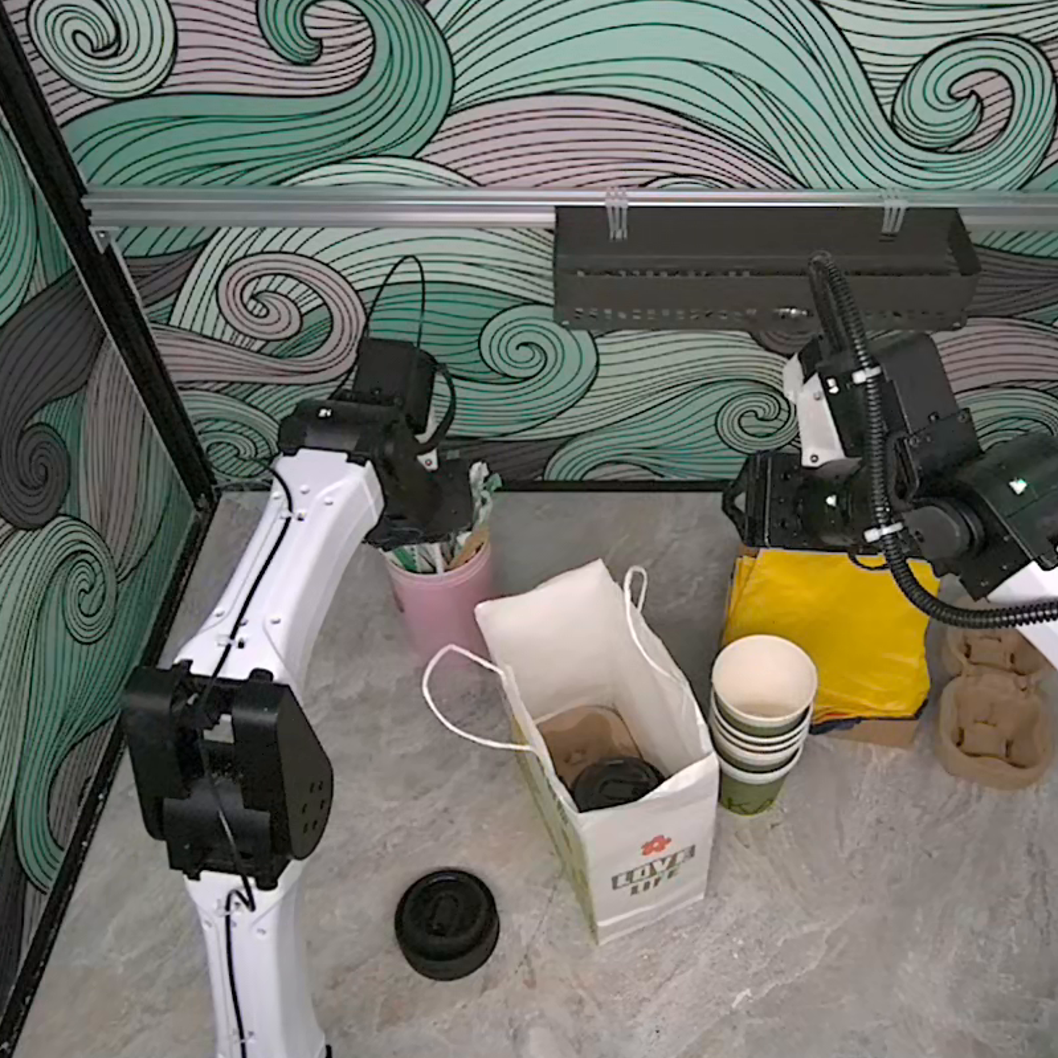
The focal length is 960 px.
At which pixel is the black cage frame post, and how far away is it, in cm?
(191, 469), 121.9 cm
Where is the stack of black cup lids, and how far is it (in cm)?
(448, 922), 83.4 cm
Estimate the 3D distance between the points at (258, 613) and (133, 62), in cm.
62.9
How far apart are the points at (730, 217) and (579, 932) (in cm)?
69.8
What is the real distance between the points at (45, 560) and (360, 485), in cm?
51.1
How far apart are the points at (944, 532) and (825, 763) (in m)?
0.54
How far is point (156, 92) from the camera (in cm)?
89.9
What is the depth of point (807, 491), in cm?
63.6
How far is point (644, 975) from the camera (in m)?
0.85
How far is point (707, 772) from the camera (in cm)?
69.4
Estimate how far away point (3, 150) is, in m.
0.89
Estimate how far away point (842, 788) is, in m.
0.97
